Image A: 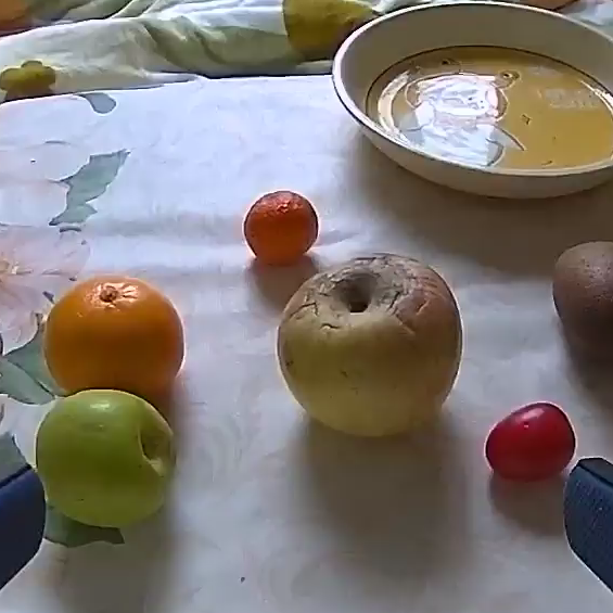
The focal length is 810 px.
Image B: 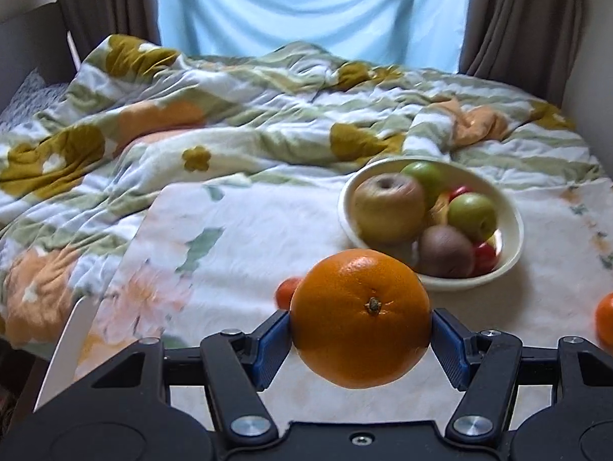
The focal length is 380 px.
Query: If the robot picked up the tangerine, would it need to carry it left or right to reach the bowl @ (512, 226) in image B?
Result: Right.
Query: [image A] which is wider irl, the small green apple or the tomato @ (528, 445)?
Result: The small green apple.
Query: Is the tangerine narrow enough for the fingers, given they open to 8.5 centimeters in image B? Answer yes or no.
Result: Yes.
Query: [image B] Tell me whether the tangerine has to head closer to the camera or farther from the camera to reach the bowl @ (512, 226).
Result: Farther.
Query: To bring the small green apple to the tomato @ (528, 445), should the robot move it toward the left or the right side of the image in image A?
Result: Right.
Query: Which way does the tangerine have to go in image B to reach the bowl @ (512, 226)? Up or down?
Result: Up.
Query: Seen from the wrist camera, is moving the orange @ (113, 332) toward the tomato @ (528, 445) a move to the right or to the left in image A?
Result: Right.
